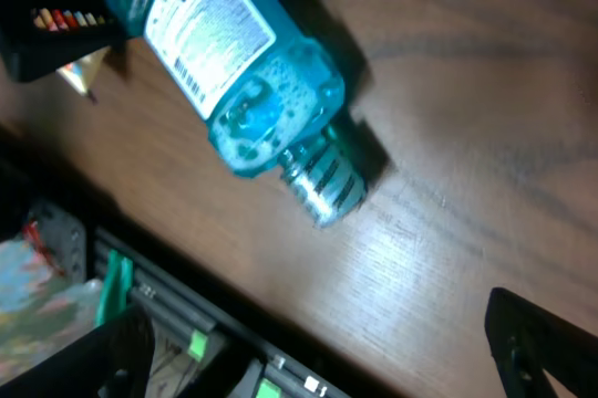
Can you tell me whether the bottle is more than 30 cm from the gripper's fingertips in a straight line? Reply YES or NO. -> NO
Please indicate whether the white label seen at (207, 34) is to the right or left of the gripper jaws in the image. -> Left
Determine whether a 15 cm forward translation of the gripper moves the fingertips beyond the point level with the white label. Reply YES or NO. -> YES
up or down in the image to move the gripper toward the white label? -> Up
